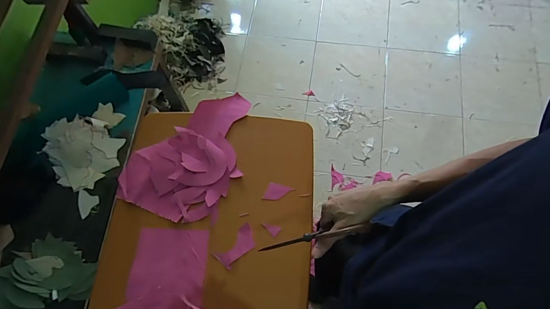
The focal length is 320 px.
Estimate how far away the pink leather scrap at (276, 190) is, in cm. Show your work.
Opposite edges: (268, 185), (293, 190)
Physical size ≈ 6.3 cm
Size in the image = √((293 − 268)² + (190 − 185)²) = 25 px
Depth = focal length × physical size ÷ size in the image = 320 × 6.3 ÷ 25 = 80.6 cm
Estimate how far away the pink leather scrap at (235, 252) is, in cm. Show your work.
Opposite edges: (251, 228), (218, 260)
Physical size ≈ 10.6 cm
Size in the image = √((251 − 218)² + (260 − 228)²) = 46 px
Depth = focal length × physical size ÷ size in the image = 320 × 10.6 ÷ 46 = 73.7 cm
